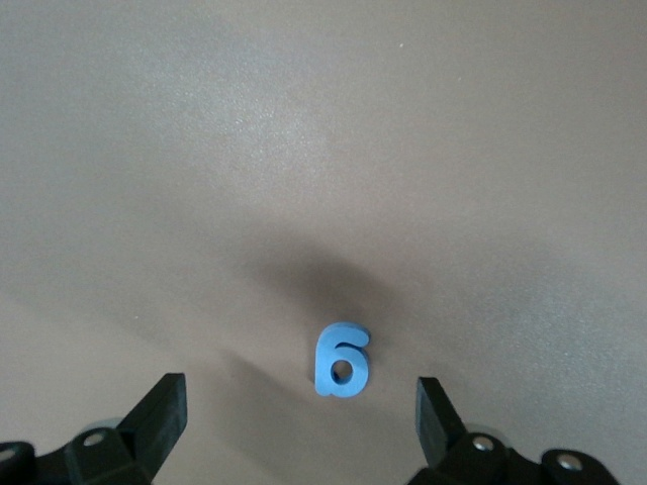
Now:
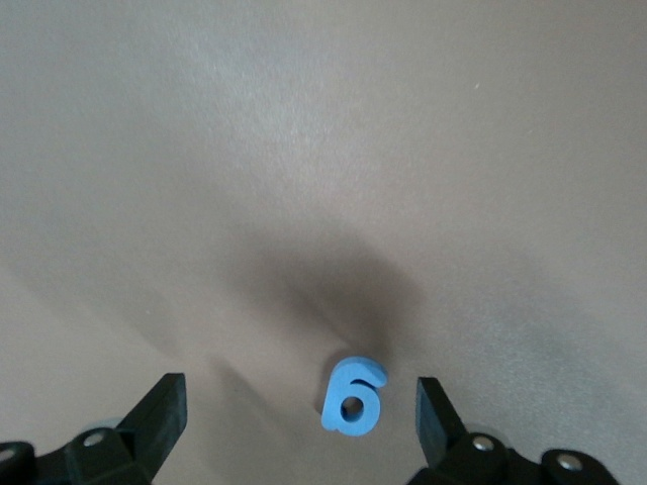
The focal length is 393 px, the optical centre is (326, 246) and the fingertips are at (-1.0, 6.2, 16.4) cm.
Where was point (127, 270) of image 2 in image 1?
[110, 280]
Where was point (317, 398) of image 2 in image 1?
[308, 368]
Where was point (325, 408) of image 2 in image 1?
[316, 375]
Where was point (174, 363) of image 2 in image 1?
[172, 357]
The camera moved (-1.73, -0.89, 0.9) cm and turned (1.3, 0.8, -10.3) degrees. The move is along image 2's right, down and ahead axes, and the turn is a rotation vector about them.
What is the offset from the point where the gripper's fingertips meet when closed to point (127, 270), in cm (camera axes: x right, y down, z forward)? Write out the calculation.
Match in image 1: (110, 280)
Lens distortion: small
With the camera's turn undone = (110, 280) rotated by (-1.3, -0.8, 10.3) degrees = (99, 249)
Shift in x = 99 - 127 = -28 px
Pixels from centre = 99 - 326 = -227 px
Depth = (focal length · move right - pixels from centre · move ahead) / shift = (393 · (-1.73) - (-227) · 0.9) / (-28) = (-679.89 - (-204.3)) / (-28) = -475.59 / (-28) = 17.0 cm
Right of the camera = (x - centre x) · depth / focal length = (127 - 326) · 17.0 / 393 = -8.6 cm
Down from the camera = (y - centre y) · depth / focal length = (270 - 246) · 17.0 / 393 = 1.0 cm
Offset = (right, down, depth) - fingertips = (-8.6, 1.0, 17.0) - (-1.0, 6.2, 16.4) = (-7.6, -5.2, 0.6) cm
Between the fingers? no
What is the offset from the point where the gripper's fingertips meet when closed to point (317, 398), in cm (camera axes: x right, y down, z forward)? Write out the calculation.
Match in image 1: (308, 368)
Lens distortion: small
With the camera's turn undone = (308, 368) rotated by (-1.3, -0.8, 10.3) degrees = (280, 372)
Shift in x = 280 - 317 = -37 px
Pixels from centre = 280 - 326 = -46 px
Depth = (focal length · move right - pixels from centre · move ahead) / shift = (393 · (-1.73) - (-46) · 0.9) / (-37) = (-679.89 - (-41.4)) / (-37) = -638.49 / (-37) = 17.3 cm
Right of the camera = (x - centre x) · depth / focal length = (317 - 326) · 17.3 / 393 = -0.4 cm
Down from the camera = (y - centre y) · depth / focal length = (398 - 246) · 17.3 / 393 = 6.7 cm
Offset = (right, down, depth) - fingertips = (-0.4, 6.7, 17.3) - (-1.0, 6.2, 16.4) = (0.6, 0.5, 0.9) cm
Between the fingers? maybe
